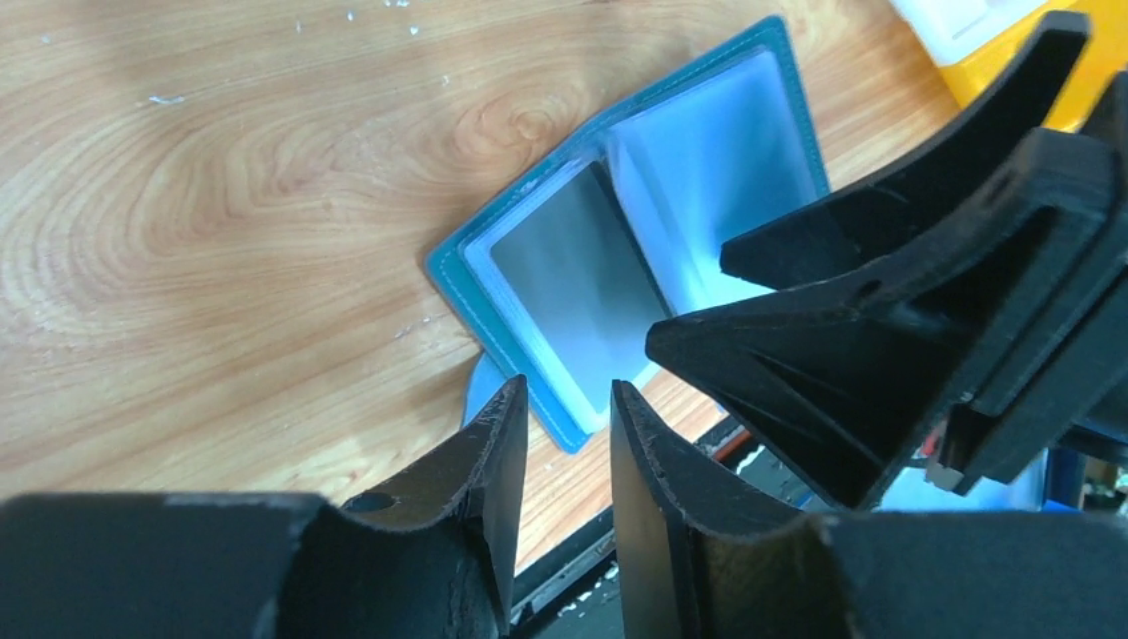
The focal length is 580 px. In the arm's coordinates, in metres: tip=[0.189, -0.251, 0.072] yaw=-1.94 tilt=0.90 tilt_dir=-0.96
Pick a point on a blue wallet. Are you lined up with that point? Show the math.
Blue wallet: at (585, 256)
Spot straight below the gripper: (464, 346)
Offset right in the image ≈ 0.044 m
Offset up in the image ≈ 0.030 m
Image right, in the arm's axes = (cos(yaw), sin(yaw)) = (cos(-1.94), sin(-1.94)) = (-0.361, -0.933)
Image up, in the arm's axes = (-sin(yaw), cos(yaw)) = (0.933, -0.361)
Move = offset right × image right + offset up × image up = 0.044 × (-0.361, -0.933) + 0.030 × (0.933, -0.361) = (0.012, -0.052) m
New position = tip + move = (0.189, -0.251) + (0.012, -0.052) = (0.201, -0.303) m
Length of the move = √(0.012² + (-0.052)²) = 0.053 m
Lined up (within 0.02 m)? 0.053 ≥ 0.02, so no
